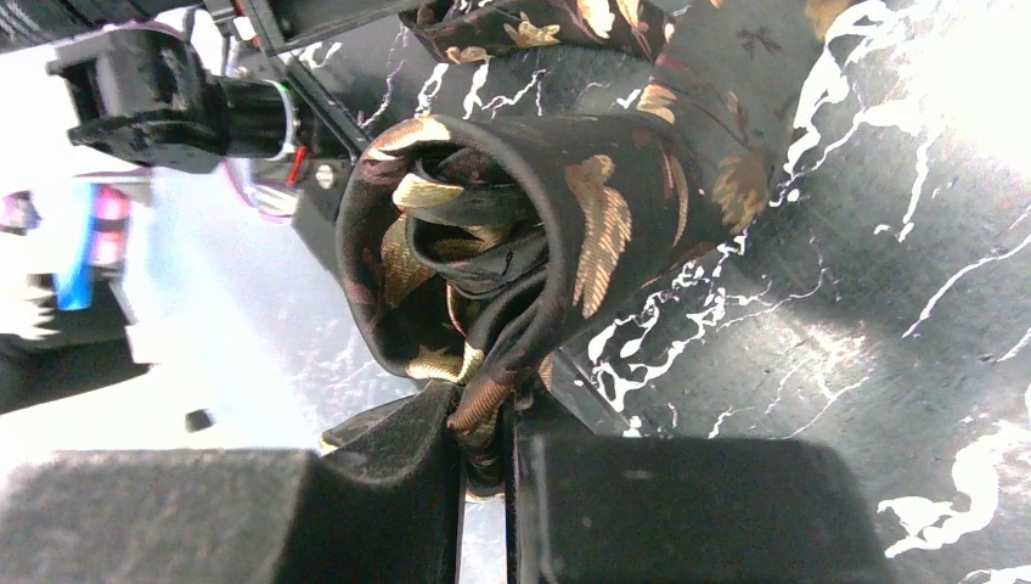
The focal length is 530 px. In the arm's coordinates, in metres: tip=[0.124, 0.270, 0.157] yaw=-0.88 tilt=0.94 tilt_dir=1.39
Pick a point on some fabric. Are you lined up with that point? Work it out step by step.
Fabric: at (488, 268)
Where the gripper would land if lowered straight down: (696, 286)
Error right in the image ~ 0.018 m, after correcting for the viewing angle (in raw pixels, the point is left of the landing spot)
Error up in the image ~ 0.029 m
Image right, in the arm's axes = (cos(yaw), sin(yaw)) = (cos(-0.88), sin(-0.88)) = (0.637, -0.771)
Image up, in the arm's axes = (-sin(yaw), cos(yaw)) = (0.771, 0.637)
Move = error right * image right + error up * image up = 0.018 * (0.637, -0.771) + 0.029 * (0.771, 0.637) = (0.034, 0.005) m
New position = tip + move = (0.124, 0.270) + (0.034, 0.005) = (0.158, 0.275) m
Length of the move = sqrt(0.034**2 + 0.005**2) = 0.034 m
Lined up (within 0.02 m)? 0.034 >= 0.02, so no
